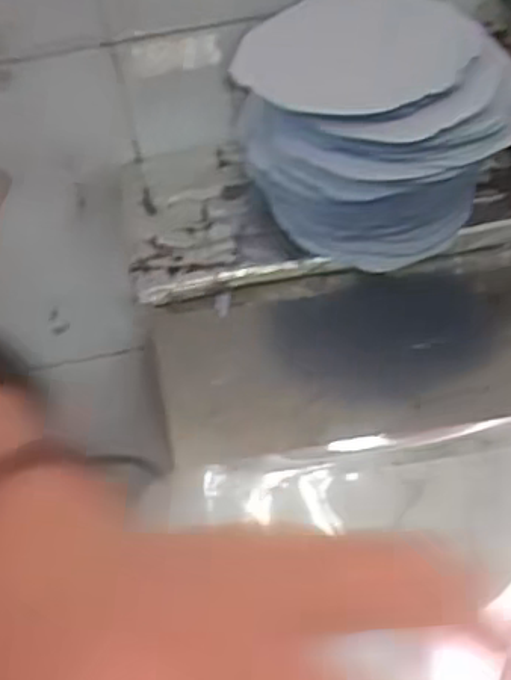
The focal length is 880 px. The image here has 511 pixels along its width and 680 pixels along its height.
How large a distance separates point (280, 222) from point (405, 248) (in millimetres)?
87

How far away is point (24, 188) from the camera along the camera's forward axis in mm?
682

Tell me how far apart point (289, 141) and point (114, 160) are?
0.721 ft

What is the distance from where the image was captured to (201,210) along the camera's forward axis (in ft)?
2.07

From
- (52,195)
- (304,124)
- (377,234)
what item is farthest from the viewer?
(52,195)

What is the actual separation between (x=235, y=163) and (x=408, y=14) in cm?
16.1

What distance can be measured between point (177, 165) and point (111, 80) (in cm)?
8.0

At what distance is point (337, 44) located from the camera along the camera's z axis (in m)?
0.65

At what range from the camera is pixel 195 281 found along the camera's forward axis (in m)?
0.60

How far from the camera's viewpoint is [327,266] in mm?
601

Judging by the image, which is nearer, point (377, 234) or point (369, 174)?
point (369, 174)

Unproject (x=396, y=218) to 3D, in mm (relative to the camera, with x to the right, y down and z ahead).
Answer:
(92, -79, 574)

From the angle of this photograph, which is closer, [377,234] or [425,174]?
[425,174]

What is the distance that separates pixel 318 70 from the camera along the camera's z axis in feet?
2.21

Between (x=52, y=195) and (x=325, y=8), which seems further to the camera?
(x=52, y=195)

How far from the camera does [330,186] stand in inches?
21.22

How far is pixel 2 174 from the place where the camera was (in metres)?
0.67

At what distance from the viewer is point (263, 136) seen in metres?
0.54

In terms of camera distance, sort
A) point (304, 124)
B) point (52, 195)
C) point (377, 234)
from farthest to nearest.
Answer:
point (52, 195), point (377, 234), point (304, 124)

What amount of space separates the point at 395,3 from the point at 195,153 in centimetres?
18.1

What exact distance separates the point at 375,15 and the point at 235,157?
141 millimetres

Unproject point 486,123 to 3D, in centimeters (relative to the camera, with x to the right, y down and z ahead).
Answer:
(13.5, -12.7, 52.2)

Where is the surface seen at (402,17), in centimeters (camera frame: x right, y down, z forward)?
(10.2, -22.4, 62.0)
